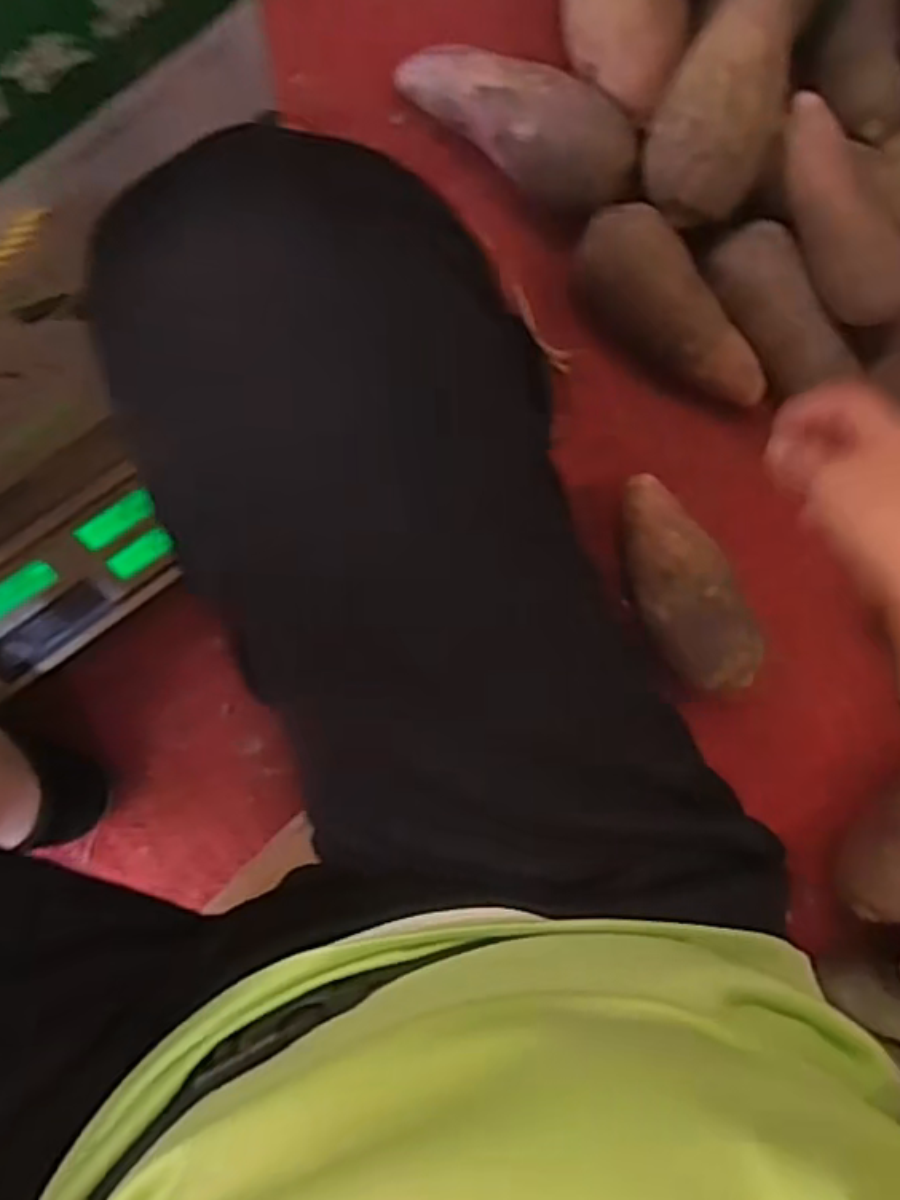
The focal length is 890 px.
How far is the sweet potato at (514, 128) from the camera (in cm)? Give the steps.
Opposite edges: (434, 46), (623, 199)
Real size ≈ 17.2 cm
Size in pixels = √((623 - 434)² + (199 - 46)²) = 243 px
Depth = focal length · real size / size in pixels = 890 · 17.2 / 243 = 63.0 cm
